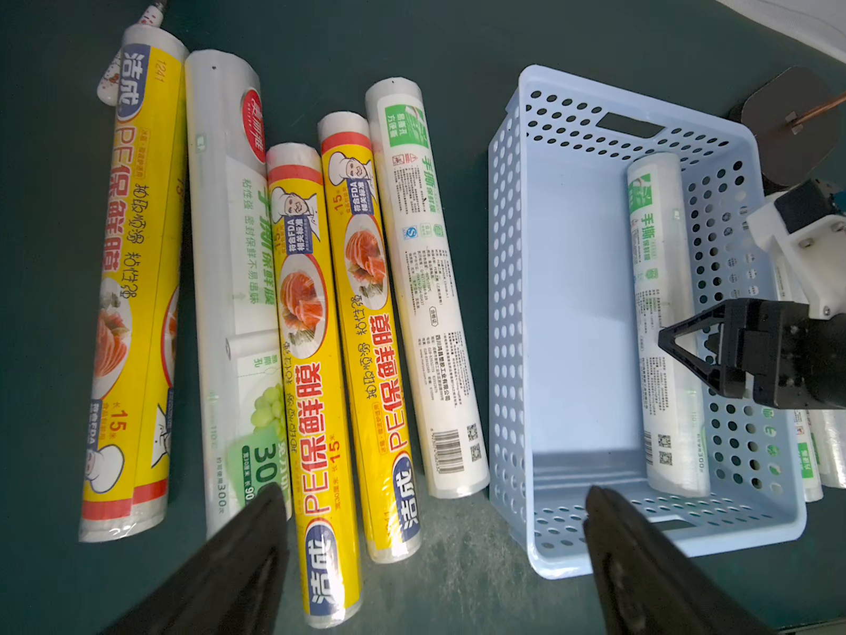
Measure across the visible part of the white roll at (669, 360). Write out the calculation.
Actual size ≈ 29.0 cm
Endpoints: (654, 154), (679, 494)
Apparent size = √((679 - 654)² + (494 - 154)²) = 341 px
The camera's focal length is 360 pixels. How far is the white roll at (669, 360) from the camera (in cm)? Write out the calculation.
Distance = focal length × actual size / apparent size = 360 × 29.0 / 341 = 30.6 cm
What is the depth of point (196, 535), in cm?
23.8
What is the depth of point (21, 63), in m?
0.25
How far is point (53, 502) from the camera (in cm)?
22.0
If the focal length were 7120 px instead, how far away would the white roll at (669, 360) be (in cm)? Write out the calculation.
Distance = focal length × actual size / apparent size = 7120 × 29.0 / 341 = 605.5 cm
